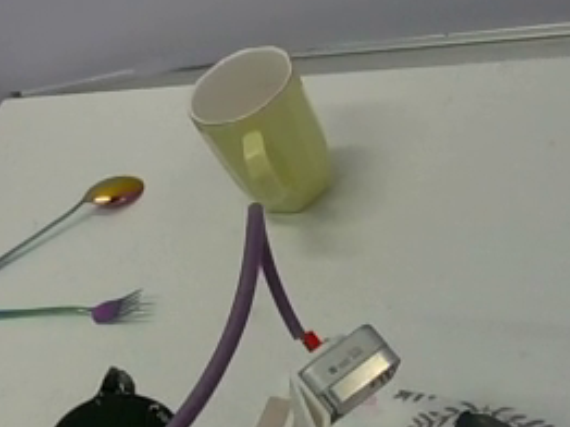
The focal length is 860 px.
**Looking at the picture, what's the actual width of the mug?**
Somewhere near 3.0 inches.

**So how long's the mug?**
Looks like 5.0 inches.

